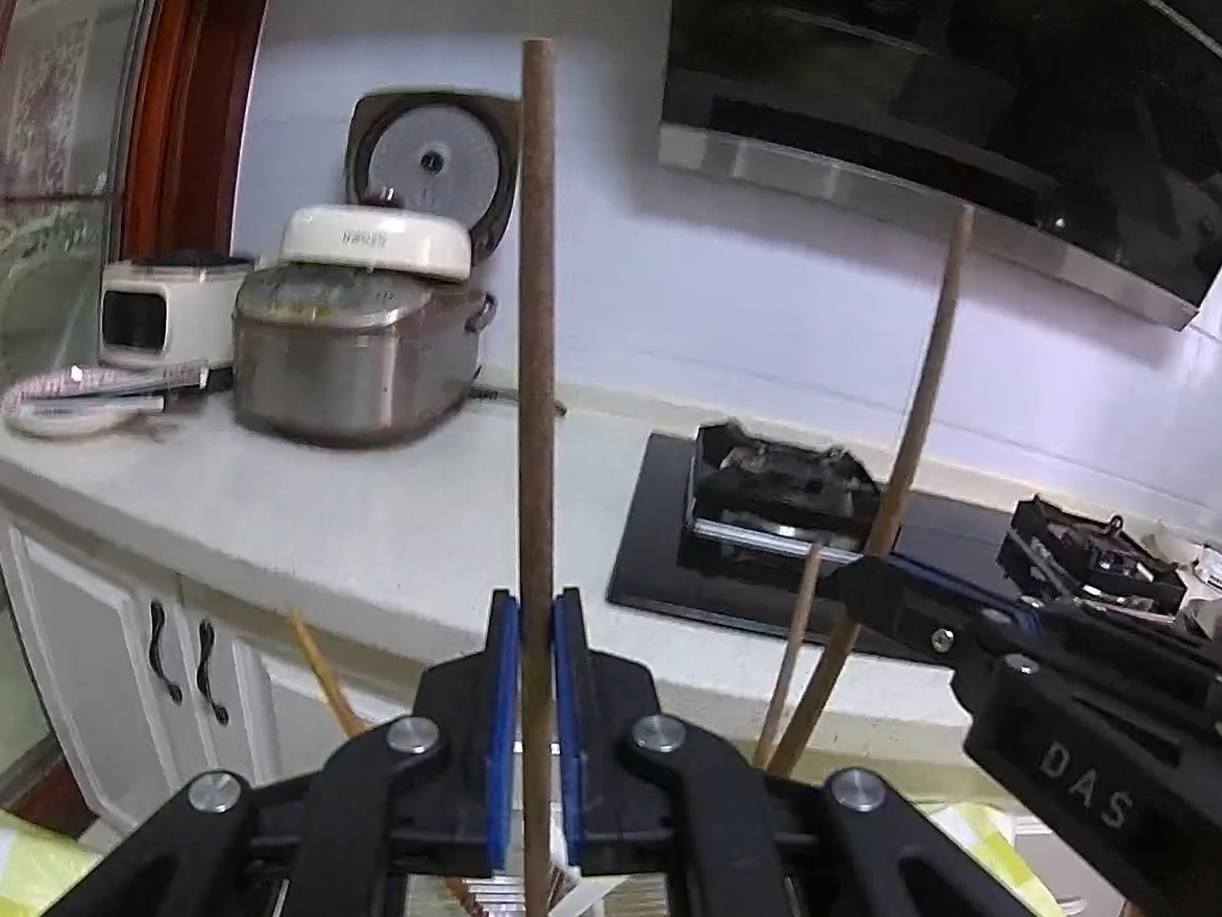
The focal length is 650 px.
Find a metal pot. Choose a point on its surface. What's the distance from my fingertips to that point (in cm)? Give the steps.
Where the fingertips would meet: at (535, 620), depth ≈ 13.1 cm
Metal pot: at (343, 356), depth ≈ 62.3 cm
Forward = object depth − fingertip depth = 62.3 − 13.1 = 49.2 cm
Right of the fingertips ≈ -19.3 cm
Down from the fingertips ≈ -13.1 cm
Straight-line distance = √(forward² + right² + down²) = √(49.2² + (-19.3)² + (-13.1)²) = 54.4 cm
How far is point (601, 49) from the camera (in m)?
0.797
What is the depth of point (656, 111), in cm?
81.0
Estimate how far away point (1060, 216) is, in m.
0.600
